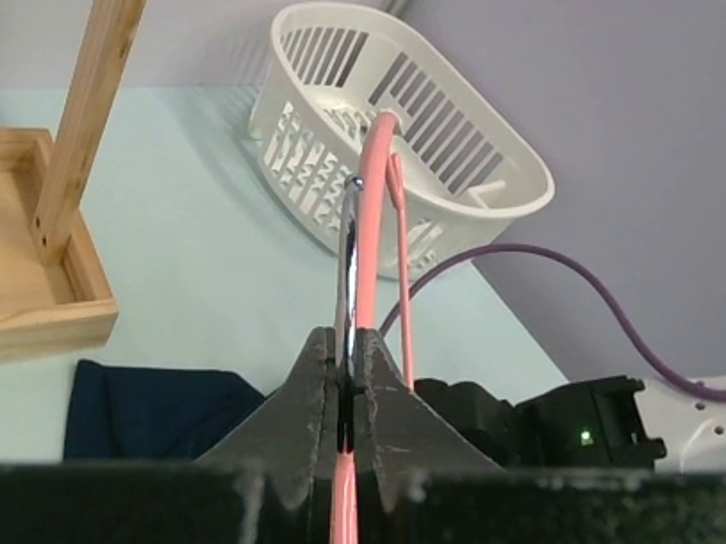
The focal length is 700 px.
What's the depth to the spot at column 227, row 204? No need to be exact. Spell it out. Eighty-four centimetres.
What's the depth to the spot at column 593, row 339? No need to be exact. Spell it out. Ninety-six centimetres.
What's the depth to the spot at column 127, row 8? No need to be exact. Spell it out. Forty-eight centimetres.
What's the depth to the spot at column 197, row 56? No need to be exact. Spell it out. Ninety-two centimetres.
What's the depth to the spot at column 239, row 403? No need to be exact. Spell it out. Sixty-six centimetres.
